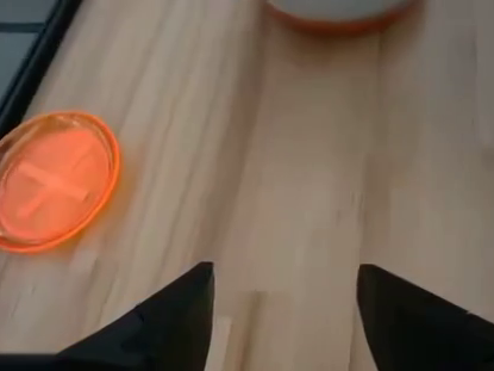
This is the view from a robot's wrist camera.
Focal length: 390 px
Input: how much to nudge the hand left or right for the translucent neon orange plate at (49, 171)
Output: I need to move sideways to line up with the translucent neon orange plate at (49, 171), and the move is 22.7 cm left.
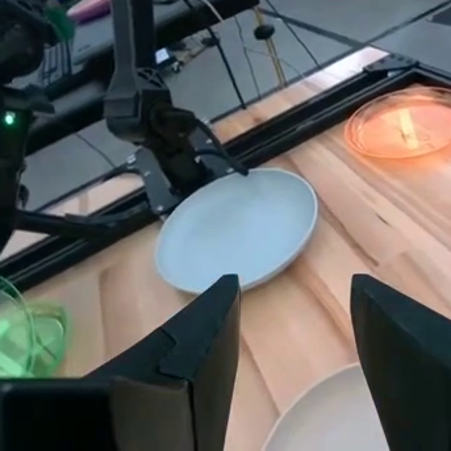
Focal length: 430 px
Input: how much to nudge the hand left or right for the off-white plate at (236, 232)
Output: I need to move sideways to line up with the off-white plate at (236, 232), and the move is 4.2 cm left.
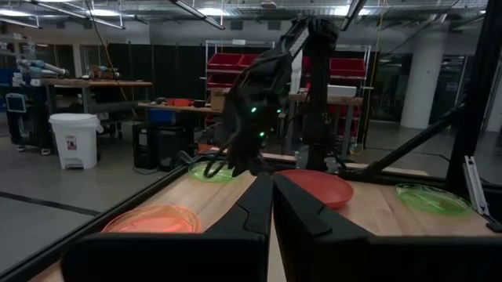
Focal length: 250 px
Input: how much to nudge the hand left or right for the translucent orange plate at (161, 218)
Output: I need to move sideways to line up with the translucent orange plate at (161, 218), and the move is 17.8 cm left.
